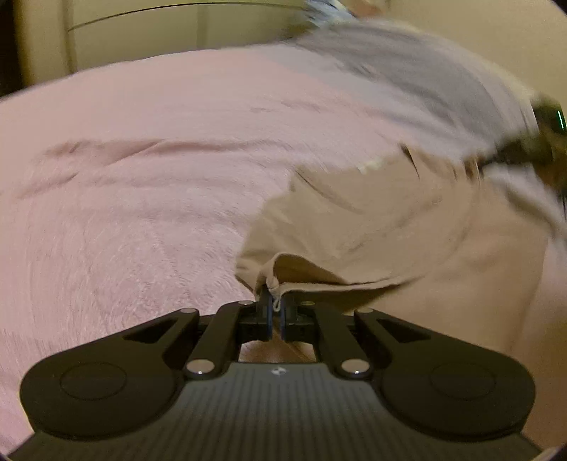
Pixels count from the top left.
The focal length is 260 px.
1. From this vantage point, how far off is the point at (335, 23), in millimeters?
roughly 792 mm
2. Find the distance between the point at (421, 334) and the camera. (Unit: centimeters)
roughly 7.4 cm
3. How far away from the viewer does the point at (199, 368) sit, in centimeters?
roughly 6.0 cm
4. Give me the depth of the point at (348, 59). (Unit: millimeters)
roughly 674 mm
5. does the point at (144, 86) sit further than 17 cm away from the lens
yes
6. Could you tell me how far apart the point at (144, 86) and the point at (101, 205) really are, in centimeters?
roughly 31.3 cm
